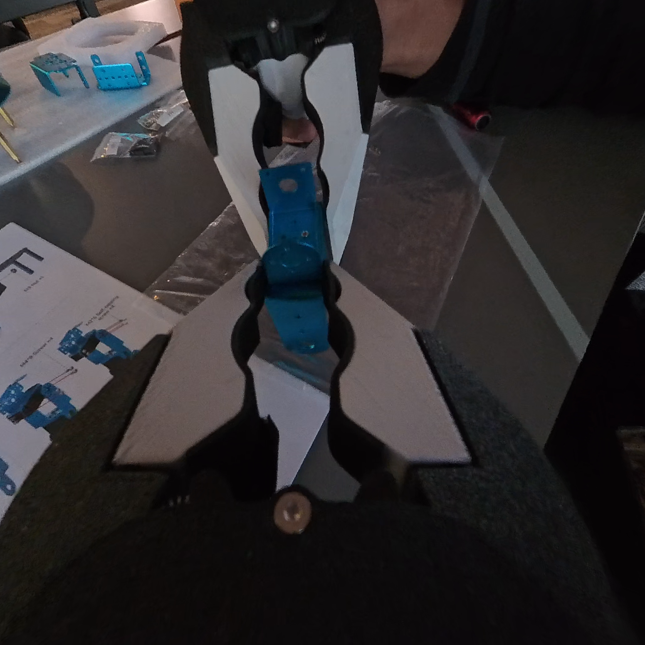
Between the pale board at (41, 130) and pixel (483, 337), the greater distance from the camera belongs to the pale board at (41, 130).
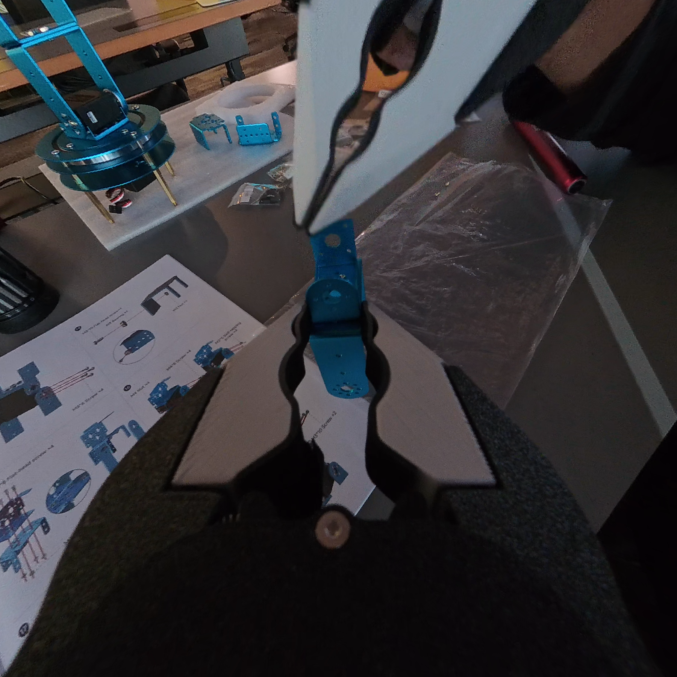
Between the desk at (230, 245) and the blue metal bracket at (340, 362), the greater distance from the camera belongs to the desk.
